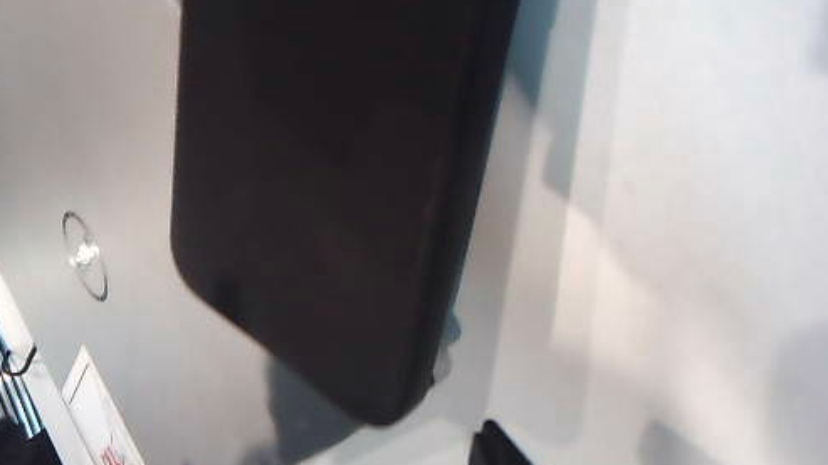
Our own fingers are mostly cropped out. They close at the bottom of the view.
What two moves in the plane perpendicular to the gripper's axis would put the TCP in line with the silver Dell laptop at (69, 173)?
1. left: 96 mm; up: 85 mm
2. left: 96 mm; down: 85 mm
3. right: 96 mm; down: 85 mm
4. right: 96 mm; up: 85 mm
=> 2
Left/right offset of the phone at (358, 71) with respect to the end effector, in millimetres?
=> right: 14 mm
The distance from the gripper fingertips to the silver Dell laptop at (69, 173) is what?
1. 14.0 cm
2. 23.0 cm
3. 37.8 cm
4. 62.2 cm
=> 2
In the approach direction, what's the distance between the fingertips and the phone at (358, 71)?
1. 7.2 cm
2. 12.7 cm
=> 1
